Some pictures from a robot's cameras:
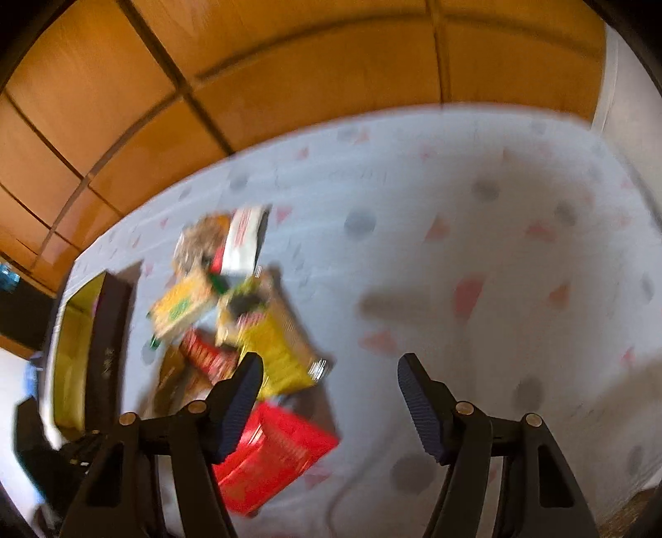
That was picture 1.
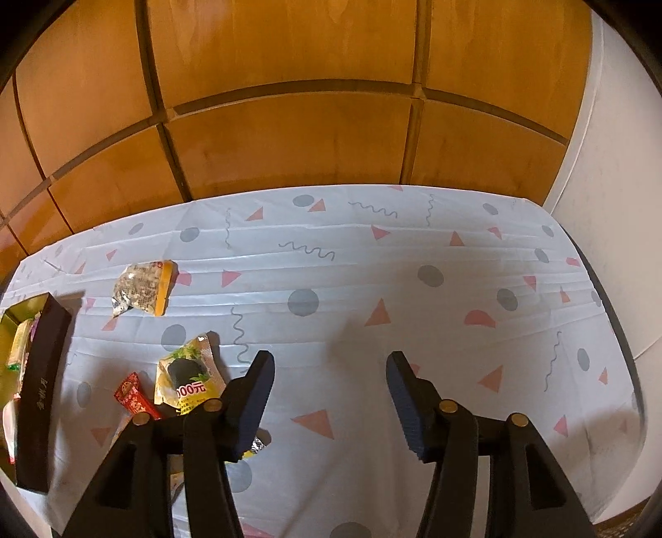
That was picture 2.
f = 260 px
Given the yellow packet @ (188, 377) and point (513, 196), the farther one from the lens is point (513, 196).
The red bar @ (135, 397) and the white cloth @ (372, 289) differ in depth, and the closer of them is the red bar.
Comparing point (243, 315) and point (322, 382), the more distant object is point (243, 315).
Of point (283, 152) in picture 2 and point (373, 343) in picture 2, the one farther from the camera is point (283, 152) in picture 2.
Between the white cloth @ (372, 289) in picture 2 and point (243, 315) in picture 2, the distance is 13.1 centimetres.
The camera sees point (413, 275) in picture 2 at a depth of 26.6 centimetres.
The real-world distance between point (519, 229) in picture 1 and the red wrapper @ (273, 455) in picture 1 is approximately 27.7 centimetres.
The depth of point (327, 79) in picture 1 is 27.8 centimetres.
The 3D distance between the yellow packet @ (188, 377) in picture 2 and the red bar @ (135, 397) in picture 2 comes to 6.9 centimetres.
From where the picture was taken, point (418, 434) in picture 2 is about 6.6 centimetres away.
